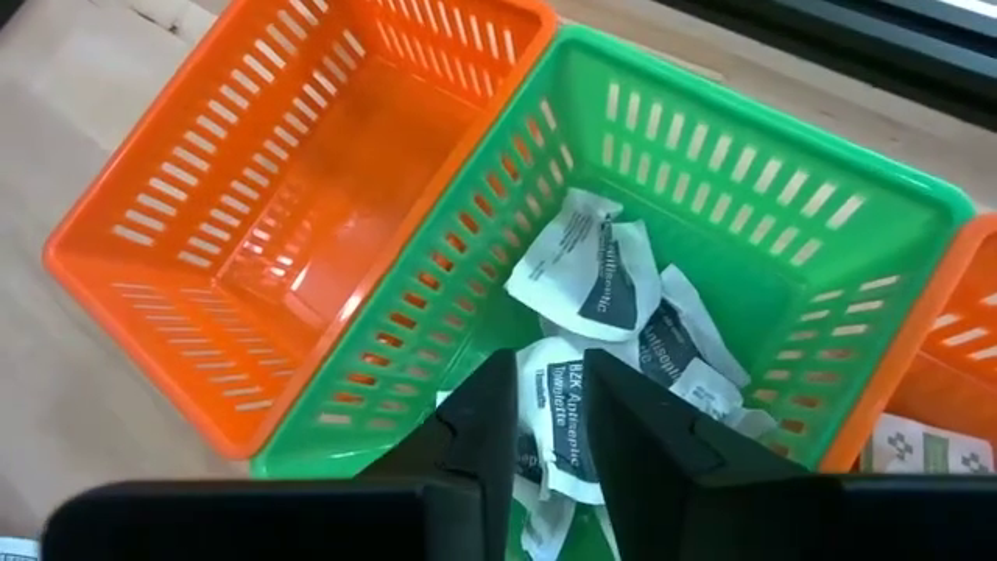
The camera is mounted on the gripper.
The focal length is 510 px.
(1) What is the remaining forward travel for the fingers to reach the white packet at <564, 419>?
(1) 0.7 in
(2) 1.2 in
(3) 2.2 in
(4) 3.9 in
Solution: 2
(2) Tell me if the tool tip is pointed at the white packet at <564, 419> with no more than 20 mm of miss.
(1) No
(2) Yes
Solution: 1
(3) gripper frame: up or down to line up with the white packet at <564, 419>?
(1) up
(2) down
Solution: 2
